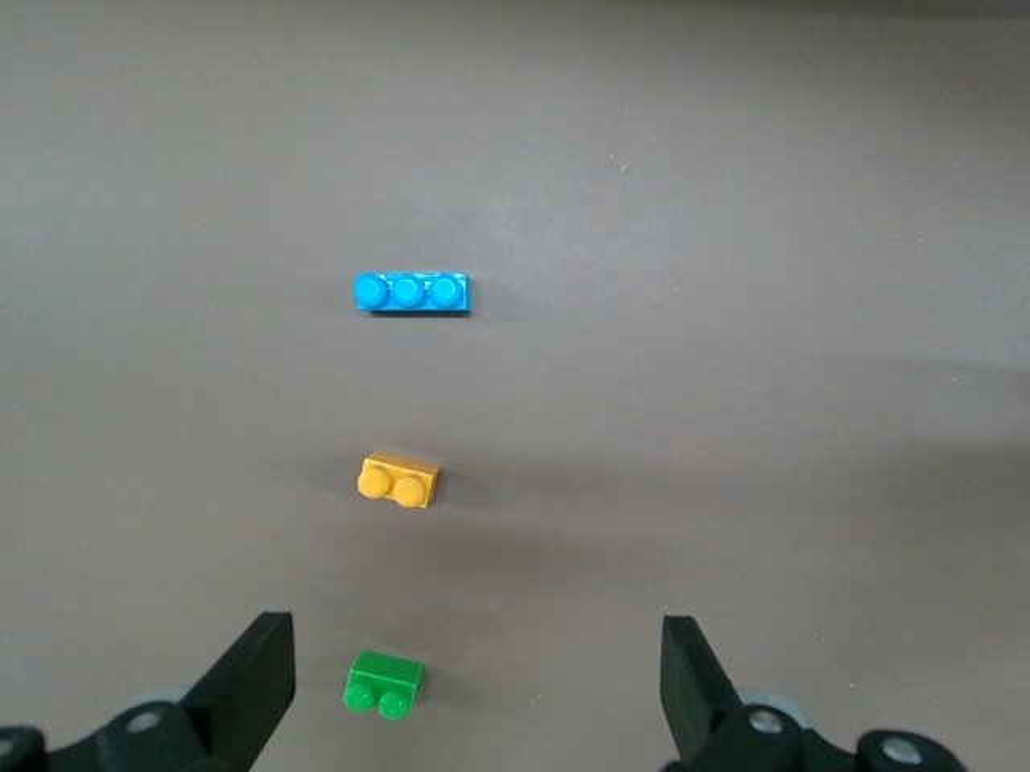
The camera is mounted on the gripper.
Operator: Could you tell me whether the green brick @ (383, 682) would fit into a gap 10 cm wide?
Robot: Yep.
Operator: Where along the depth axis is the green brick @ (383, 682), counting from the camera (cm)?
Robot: 56.4
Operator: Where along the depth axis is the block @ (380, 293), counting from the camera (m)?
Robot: 0.521
